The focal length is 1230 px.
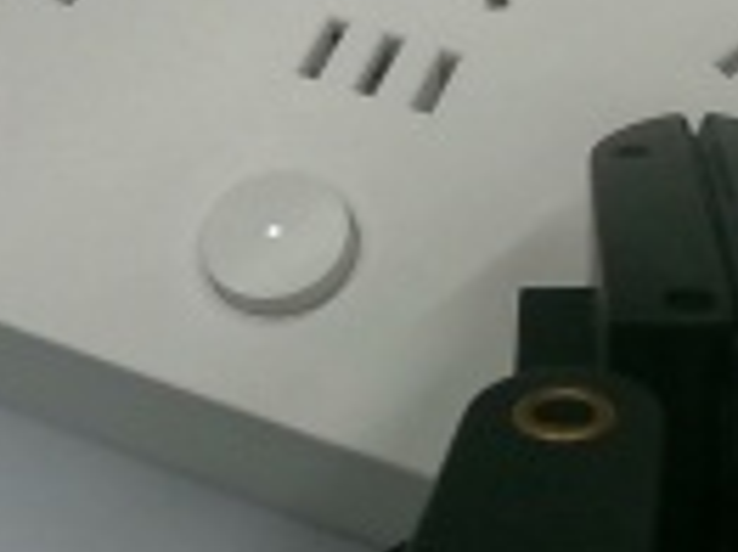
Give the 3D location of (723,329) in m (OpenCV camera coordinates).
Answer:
(0.024, 0.004, 0.079)

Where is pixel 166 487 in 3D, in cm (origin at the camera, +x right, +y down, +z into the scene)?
(-2.2, 2.4, 14.5)

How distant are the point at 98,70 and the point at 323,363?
43 mm

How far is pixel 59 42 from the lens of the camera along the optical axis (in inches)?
5.40

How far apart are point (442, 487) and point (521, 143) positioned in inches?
2.27

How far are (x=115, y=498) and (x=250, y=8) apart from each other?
2.23 inches

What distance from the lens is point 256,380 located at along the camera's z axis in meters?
0.115

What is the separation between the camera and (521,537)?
0.215 ft

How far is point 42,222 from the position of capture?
12.7 cm

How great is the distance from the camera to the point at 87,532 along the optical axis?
5.66 inches

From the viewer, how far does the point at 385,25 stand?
0.131m

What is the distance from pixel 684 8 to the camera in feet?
0.412

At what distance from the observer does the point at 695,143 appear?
10.3cm

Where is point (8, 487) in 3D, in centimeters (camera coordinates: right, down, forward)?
(-4.0, 2.4, 14.9)

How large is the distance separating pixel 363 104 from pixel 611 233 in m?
0.043

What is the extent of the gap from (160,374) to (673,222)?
5.0 cm

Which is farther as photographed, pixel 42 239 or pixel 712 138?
pixel 42 239

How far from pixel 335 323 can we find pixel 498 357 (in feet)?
0.051

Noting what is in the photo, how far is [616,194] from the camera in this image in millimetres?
95

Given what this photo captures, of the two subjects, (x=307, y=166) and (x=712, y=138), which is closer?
(x=712, y=138)

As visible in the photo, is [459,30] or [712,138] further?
[459,30]
